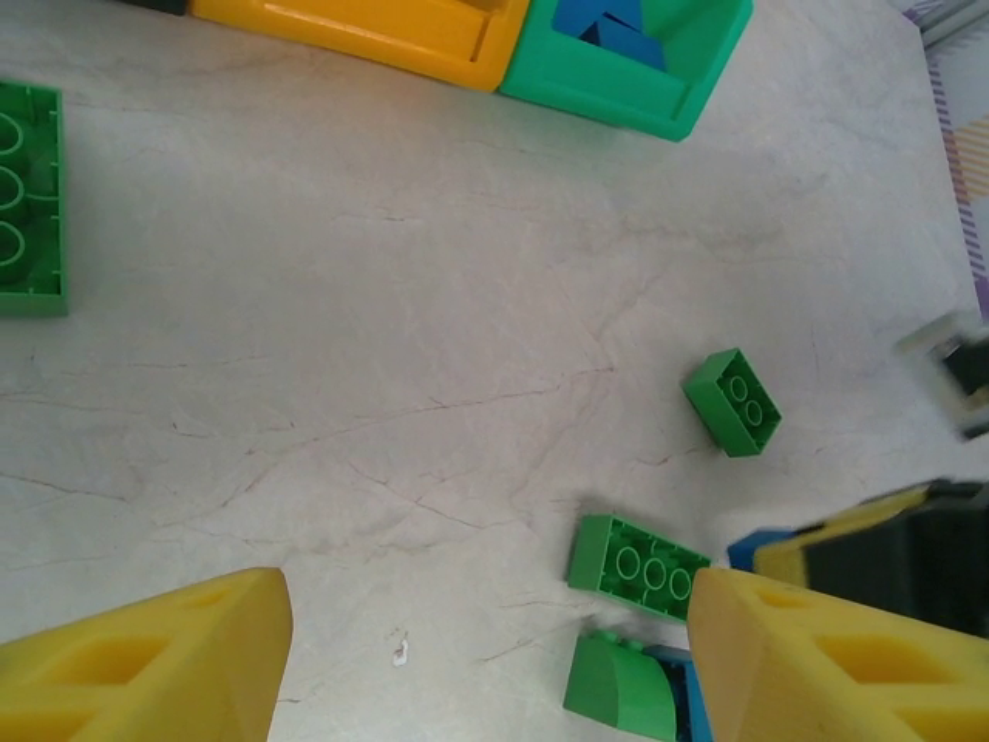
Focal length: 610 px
Of the small green studded plastic brick located at (623, 563) and the orange bin located at (458, 42), the object closer to the gripper's fingertips is the small green studded plastic brick.
Horizontally, the gripper falls on this side of the green lego located at (722, 390) in the photo: left
Along the image's vertical axis, the small green studded plastic brick located at (623, 563) is displaced from the green lego located at (722, 390) in this direction: down.
